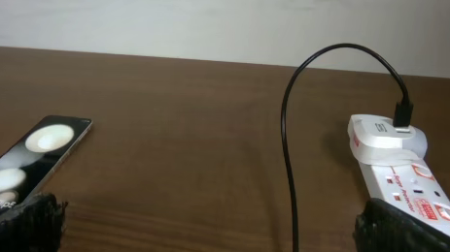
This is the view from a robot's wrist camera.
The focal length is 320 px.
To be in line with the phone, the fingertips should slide 211mm left.
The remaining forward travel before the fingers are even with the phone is 191mm.
